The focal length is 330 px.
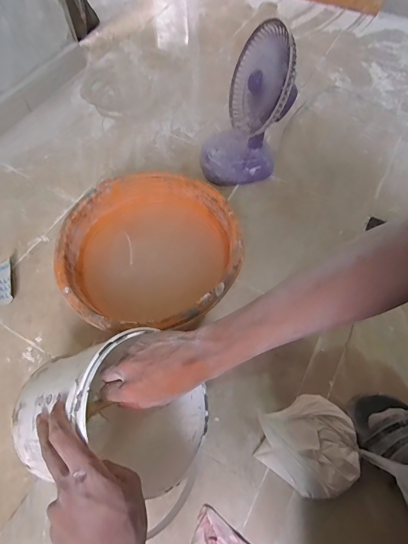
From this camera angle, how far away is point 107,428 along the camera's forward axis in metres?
0.515

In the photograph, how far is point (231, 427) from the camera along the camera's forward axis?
21.58 inches

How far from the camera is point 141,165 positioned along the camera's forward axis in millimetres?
805

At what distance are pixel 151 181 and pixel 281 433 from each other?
45.1 centimetres

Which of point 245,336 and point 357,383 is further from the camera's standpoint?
point 357,383

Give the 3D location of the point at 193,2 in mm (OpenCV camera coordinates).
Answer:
(-40, -997, 1230)

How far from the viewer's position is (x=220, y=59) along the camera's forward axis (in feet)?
3.349

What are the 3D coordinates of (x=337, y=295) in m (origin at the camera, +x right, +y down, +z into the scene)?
(0.119, 0.021, 0.299)

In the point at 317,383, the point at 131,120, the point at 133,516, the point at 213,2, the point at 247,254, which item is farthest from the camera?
the point at 213,2

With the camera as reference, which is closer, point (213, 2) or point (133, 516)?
point (133, 516)

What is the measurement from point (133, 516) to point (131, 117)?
2.913ft

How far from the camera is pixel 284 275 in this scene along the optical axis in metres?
0.683

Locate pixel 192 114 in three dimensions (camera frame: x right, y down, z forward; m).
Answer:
(-0.031, -0.422, 0.894)

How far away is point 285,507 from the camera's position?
19.80 inches

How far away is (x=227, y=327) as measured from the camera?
1.145 ft

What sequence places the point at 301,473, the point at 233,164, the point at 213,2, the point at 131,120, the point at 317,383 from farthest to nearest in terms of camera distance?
the point at 213,2
the point at 131,120
the point at 233,164
the point at 317,383
the point at 301,473

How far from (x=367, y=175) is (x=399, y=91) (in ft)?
1.144

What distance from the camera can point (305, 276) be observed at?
12.11 inches

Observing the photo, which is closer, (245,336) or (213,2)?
(245,336)

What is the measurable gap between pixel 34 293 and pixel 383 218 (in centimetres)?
75.3

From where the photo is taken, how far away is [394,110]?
894 millimetres

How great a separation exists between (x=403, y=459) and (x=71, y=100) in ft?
3.543

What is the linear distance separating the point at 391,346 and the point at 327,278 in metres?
0.400
